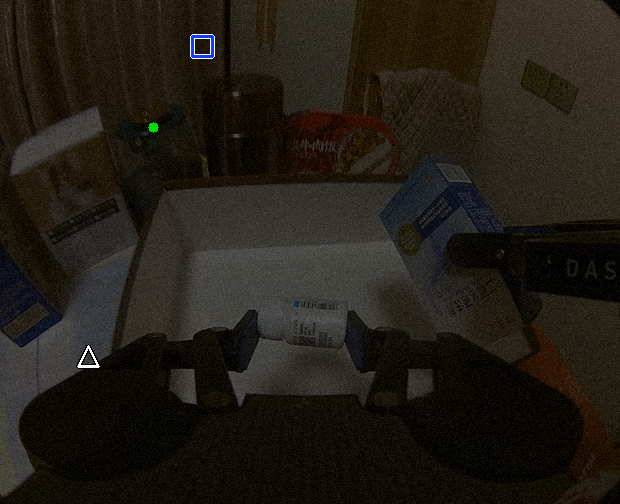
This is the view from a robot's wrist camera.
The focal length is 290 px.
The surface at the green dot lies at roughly 30.0 cm from the camera.
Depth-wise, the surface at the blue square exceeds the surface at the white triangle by 71.3 cm.
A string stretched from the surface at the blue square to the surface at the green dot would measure 100.4 cm.
